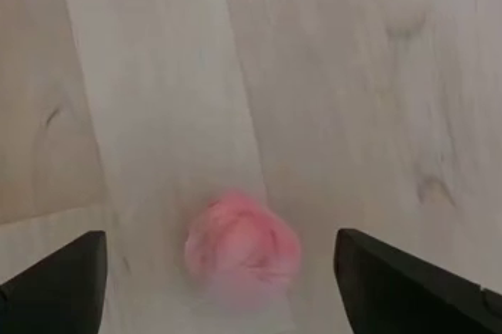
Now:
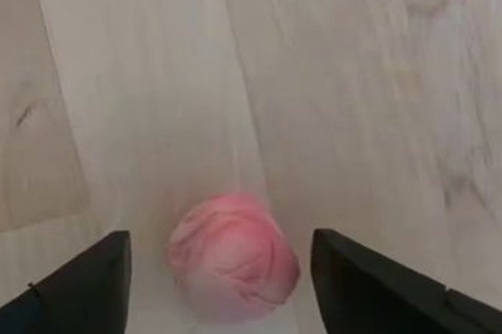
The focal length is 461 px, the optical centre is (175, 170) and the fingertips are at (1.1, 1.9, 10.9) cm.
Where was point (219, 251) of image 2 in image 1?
[227, 241]
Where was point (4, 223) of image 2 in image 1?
[31, 211]
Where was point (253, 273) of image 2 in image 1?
[257, 261]
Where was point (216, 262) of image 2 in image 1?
[225, 251]
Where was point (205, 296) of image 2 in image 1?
[213, 282]
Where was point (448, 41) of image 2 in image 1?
[422, 60]
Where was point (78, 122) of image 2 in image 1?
[100, 124]
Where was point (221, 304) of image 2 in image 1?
[227, 289]
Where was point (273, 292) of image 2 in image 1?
[274, 278]
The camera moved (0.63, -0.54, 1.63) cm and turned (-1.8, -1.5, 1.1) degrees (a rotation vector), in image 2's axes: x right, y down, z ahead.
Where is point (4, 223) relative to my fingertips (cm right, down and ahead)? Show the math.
In image 1: (31, 211)
Lens distortion: small
With the camera's turn undone = (31, 211) rotated by (1.8, 1.5, -1.1) degrees = (45, 199)
Disparity in x = 45 - 4 = 41 px
Pixels from centre = 45 - 175 = -130 px
Depth = (focal length · move right - pixels from centre · move ahead) / disparity = (461 · 0.63 - (-130) · 1.63) / 41 = (290.43 - (-211.9)) / 41 = 502.33 / 41 = 12.3 cm
Right of the camera = (x - centre x) · depth / focal length = (4 - 175) · 12.3 / 461 = -4.6 cm
Down from the camera = (y - centre y) · depth / focal length = (223 - 170) · 12.3 / 461 = 1.4 cm
Offset = (right, down, depth) - fingertips = (-4.6, 1.4, 12.3) - (1.1, 1.9, 10.9) = (-5.7, -0.5, 1.4) cm
Between the fingers? no
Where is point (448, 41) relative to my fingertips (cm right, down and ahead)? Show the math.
In image 1: (422, 60)
Lens distortion: small, but the shift is too small to rely on once the turn is undone
Depth by eye ≈ 12.4 cm
Right of the camera = (x - centre x) · depth / focal length = (448 - 175) · 12.4 / 461 = 7.3 cm
Down from the camera = (y - centre y) · depth / focal length = (41 - 170) · 12.4 / 461 = -3.5 cm
Offset = (right, down, depth) - fingertips = (7.3, -3.5, 12.4) - (1.1, 1.9, 10.9) = (6.2, -5.4, 1.5) cm
Between the fingers? no
